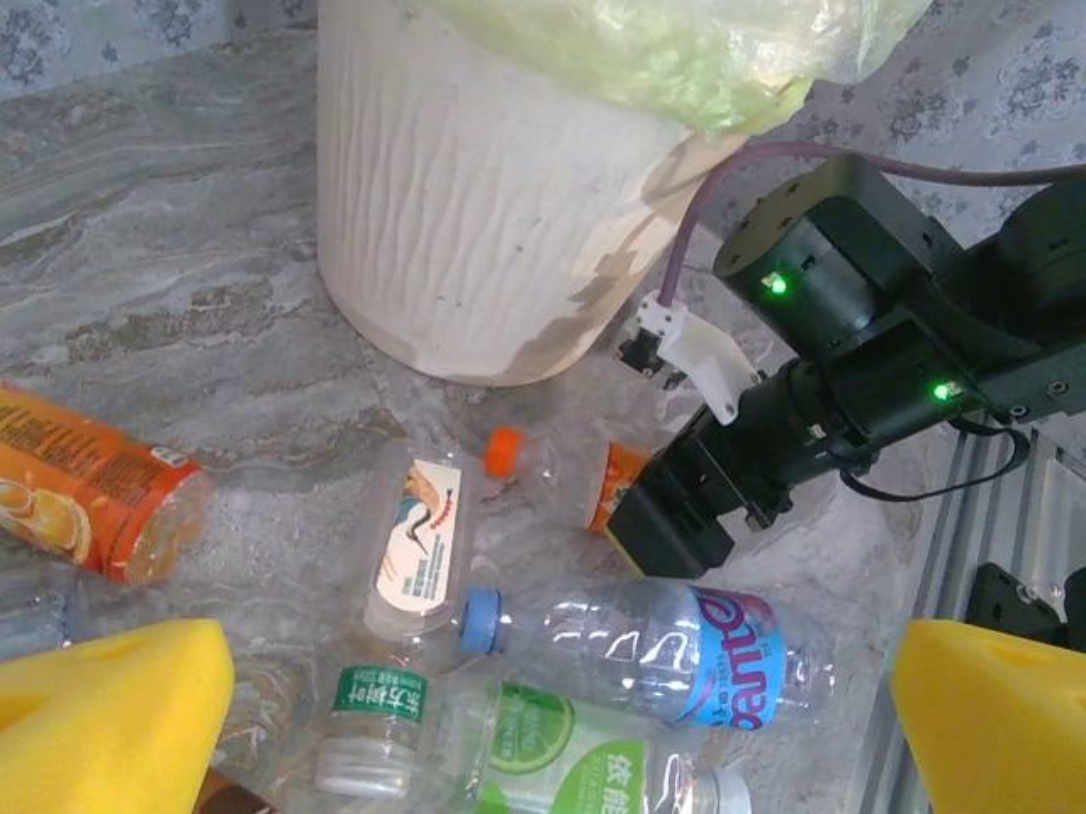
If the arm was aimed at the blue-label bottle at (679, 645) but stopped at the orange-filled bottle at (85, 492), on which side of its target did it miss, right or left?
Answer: left
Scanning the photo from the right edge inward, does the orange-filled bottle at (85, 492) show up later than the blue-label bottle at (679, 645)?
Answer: yes
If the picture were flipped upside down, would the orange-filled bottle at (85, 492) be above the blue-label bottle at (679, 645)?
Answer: no
